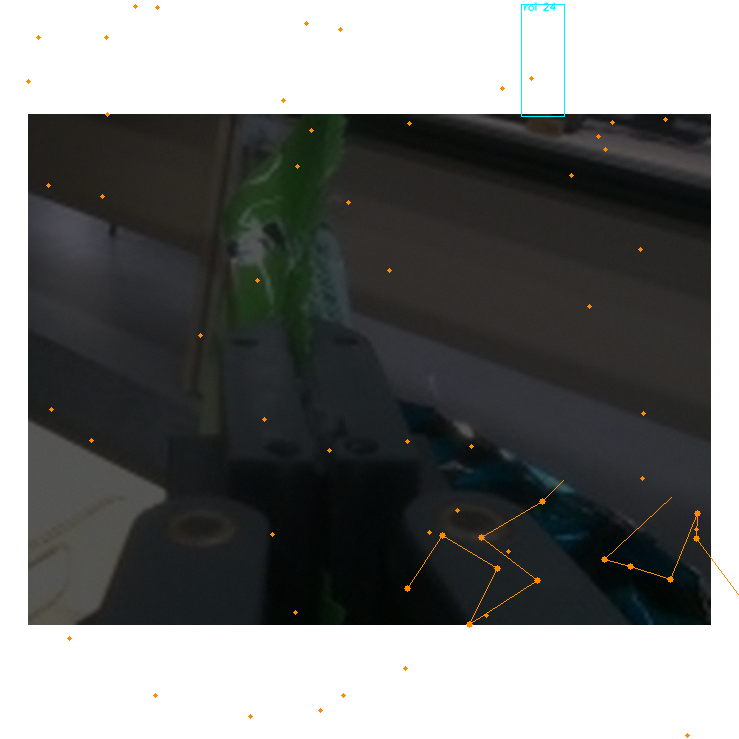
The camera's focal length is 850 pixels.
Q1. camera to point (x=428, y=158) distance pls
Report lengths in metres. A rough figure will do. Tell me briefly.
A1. The camera is separated from point (x=428, y=158) by 1.5 metres.

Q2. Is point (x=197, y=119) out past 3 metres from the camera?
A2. no

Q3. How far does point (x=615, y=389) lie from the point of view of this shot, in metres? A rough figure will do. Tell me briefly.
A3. The camera is separated from point (x=615, y=389) by 1.5 metres.

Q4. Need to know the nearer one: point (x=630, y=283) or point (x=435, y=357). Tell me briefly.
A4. Out of point (x=630, y=283) and point (x=435, y=357), closest to the camera is point (x=630, y=283).

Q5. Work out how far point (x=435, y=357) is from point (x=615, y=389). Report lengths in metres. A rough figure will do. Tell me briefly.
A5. The 3D distance between point (x=435, y=357) and point (x=615, y=389) comes to 0.9 metres.

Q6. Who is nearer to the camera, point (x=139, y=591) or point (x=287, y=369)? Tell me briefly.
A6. Between point (x=287, y=369) and point (x=139, y=591), the nearer to the camera turns out to be point (x=139, y=591).

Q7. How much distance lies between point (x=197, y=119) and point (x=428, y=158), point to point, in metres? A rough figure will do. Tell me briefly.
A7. The distance of point (x=197, y=119) from point (x=428, y=158) is about 0.5 metres.

